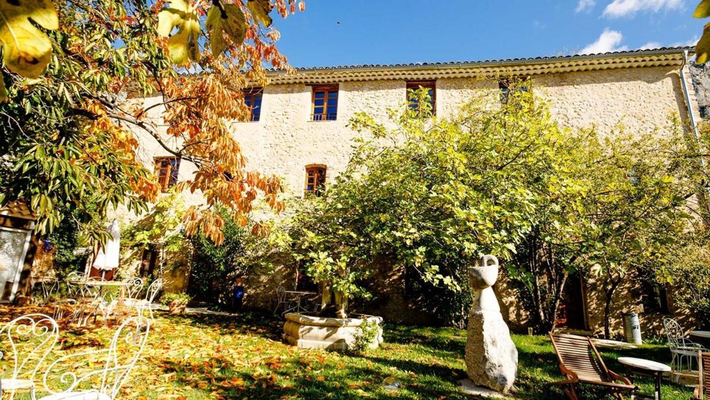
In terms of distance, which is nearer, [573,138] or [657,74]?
[573,138]

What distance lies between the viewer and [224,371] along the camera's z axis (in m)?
5.04

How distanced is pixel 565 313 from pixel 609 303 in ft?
4.15

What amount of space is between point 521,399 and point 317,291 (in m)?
7.81

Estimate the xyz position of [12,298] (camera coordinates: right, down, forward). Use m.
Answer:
(-10.23, 2.95, 9.95)

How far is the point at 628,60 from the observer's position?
11523 mm

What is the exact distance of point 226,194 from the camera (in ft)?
13.7

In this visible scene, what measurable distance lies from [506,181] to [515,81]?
18.6 feet

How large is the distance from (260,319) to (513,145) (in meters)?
8.32

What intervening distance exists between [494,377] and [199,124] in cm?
546

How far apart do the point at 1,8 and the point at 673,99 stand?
16039 millimetres

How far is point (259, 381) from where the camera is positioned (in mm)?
4715

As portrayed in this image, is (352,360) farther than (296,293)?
No

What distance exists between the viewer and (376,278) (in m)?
11.5

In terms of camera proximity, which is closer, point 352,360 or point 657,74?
point 352,360

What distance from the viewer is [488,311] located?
5125 millimetres

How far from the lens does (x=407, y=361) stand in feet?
20.4

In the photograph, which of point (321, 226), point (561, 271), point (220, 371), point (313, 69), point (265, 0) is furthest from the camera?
point (313, 69)

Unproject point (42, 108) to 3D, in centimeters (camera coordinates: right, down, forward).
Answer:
(-308, -90, 329)

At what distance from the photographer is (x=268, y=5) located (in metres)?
1.09

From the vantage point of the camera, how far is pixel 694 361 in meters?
7.04

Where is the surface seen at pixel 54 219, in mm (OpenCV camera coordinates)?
(-2663, 173, 2953)

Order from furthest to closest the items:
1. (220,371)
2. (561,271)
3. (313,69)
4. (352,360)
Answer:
(313,69) → (561,271) → (352,360) → (220,371)
